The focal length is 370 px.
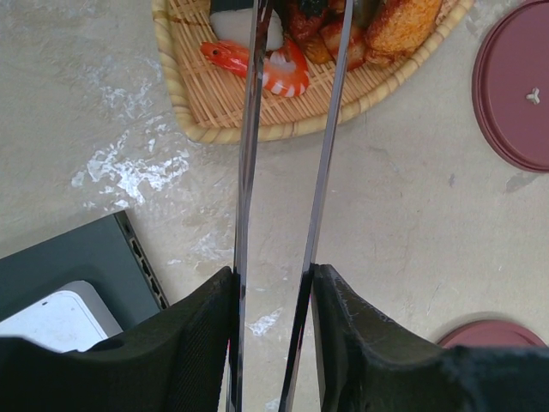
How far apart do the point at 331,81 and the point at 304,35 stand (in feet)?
0.12

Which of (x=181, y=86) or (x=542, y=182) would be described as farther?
(x=542, y=182)

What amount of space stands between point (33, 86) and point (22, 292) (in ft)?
0.44

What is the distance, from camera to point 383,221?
11.58 inches

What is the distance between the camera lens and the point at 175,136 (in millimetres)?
269

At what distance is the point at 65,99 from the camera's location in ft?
0.85

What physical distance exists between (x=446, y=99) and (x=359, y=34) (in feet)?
0.34

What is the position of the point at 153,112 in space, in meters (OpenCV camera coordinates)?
(-0.085, -0.066, 0.266)

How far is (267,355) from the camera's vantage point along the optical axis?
0.29 m

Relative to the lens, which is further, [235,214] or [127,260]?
[235,214]

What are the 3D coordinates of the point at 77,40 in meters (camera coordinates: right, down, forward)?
(-0.132, -0.111, 0.256)

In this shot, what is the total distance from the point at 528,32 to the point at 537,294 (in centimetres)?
22.6

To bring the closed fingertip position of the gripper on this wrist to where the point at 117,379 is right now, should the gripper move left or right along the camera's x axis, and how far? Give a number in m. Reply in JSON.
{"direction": "left", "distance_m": 0.020}

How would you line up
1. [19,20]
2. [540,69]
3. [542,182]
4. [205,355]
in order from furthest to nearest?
[542,182]
[540,69]
[19,20]
[205,355]

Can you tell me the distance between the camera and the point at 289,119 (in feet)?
0.84

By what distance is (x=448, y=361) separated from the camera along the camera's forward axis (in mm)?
39

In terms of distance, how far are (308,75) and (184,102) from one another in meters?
0.09

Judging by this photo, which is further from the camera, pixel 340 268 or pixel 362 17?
pixel 340 268

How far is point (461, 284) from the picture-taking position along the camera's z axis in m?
0.31

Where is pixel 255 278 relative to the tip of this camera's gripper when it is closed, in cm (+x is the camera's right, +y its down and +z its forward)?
(-1.6, 3.0, 13.6)

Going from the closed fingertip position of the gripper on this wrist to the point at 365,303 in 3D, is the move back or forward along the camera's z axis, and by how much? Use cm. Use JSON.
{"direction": "back", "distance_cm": 4.7}

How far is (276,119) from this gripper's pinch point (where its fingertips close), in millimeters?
134

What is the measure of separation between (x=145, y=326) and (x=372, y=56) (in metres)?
0.22

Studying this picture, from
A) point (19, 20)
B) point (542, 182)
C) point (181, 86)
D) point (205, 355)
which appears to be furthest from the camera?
point (542, 182)

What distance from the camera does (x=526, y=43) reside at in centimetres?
28.6

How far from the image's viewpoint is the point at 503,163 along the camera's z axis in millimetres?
304

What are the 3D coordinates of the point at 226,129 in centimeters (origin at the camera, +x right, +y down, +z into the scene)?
(-3.0, -4.8, 23.6)
